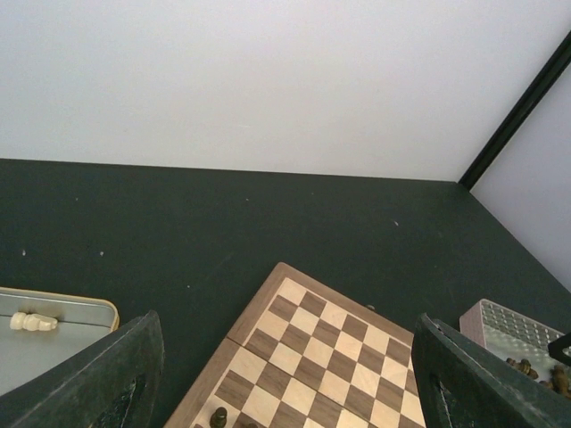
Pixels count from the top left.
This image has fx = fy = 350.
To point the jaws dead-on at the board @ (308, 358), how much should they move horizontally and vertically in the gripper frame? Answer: The gripper should go 2.1 cm right and 24.7 cm down.
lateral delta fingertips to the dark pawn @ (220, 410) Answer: From here, 6.3 cm left.
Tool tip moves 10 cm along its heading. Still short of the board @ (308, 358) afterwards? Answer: Yes
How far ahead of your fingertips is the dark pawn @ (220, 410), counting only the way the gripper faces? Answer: Estimated 13.7 cm.
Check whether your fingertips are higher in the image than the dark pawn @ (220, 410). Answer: Yes.
